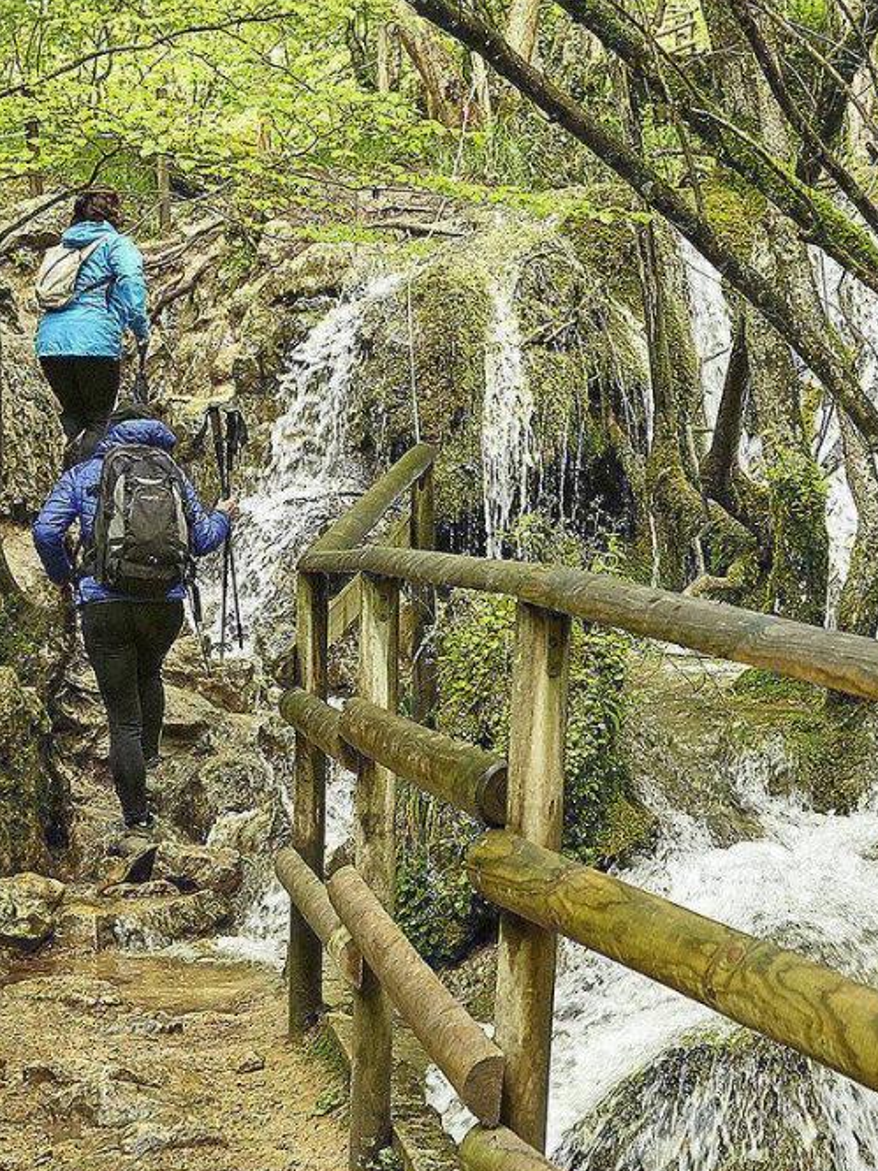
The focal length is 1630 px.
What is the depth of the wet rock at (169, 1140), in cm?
440.6
